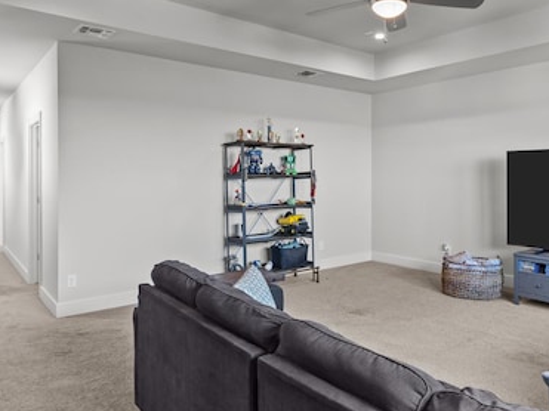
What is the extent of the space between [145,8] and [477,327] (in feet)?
12.9

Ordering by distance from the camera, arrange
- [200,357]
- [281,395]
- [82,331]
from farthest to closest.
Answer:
[82,331] > [200,357] > [281,395]

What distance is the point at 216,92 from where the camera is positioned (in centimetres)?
549

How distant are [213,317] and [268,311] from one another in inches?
10.6

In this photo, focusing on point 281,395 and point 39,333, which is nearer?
point 281,395

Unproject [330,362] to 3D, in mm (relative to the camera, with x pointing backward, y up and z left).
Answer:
(-1334, -427, -157)

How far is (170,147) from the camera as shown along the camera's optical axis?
519cm

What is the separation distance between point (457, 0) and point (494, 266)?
288 centimetres

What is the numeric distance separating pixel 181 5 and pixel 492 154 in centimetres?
375

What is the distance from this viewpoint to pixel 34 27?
412 centimetres

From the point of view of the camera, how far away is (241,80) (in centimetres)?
568

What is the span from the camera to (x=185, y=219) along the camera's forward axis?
533 centimetres

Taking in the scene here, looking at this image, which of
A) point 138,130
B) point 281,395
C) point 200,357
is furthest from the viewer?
point 138,130

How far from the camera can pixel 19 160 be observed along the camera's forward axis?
6.78 metres

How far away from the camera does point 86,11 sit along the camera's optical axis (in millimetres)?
3909

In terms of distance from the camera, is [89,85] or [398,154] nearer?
[89,85]

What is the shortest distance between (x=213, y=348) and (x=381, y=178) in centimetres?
540

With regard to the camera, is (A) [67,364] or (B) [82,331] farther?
(B) [82,331]

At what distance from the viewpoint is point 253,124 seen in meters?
5.81

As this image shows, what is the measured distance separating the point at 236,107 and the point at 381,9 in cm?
284

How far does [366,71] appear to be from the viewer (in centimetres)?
593

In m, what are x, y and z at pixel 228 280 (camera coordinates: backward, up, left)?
(-3.05, -0.46, 0.27)

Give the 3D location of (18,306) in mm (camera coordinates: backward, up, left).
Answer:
(-4989, -967, 2461)
